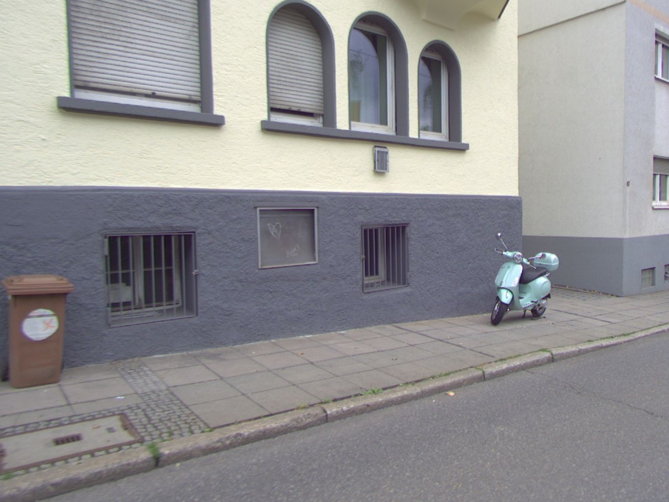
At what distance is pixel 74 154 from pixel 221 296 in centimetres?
206

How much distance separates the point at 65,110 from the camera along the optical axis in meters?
5.18

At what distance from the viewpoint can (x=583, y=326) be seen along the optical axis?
26.7 feet

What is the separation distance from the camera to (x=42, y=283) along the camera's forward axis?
463 cm

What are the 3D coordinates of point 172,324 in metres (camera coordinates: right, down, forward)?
(-1.76, 0.77, 5.78)

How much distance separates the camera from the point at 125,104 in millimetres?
5798

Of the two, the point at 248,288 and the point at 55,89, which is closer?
the point at 55,89

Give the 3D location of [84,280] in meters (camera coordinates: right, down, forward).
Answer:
(-2.45, 0.28, 5.30)

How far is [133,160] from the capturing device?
5.62 meters

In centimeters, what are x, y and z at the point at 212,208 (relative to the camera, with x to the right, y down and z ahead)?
(-138, -47, 600)

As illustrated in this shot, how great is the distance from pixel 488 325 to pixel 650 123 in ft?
27.8

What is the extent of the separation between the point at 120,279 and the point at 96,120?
1.58 m

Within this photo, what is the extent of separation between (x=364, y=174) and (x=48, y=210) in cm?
394

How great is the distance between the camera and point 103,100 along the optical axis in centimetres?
566

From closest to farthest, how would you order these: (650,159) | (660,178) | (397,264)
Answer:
(397,264), (650,159), (660,178)

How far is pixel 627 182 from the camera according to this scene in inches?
464

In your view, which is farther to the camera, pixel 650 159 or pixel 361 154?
pixel 650 159

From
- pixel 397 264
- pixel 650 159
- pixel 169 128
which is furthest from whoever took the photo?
pixel 650 159

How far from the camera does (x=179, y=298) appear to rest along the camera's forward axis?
646 centimetres

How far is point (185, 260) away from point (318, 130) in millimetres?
2312

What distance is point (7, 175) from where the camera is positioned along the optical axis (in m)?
5.00

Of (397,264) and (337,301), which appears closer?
(337,301)

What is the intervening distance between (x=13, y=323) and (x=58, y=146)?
5.47ft
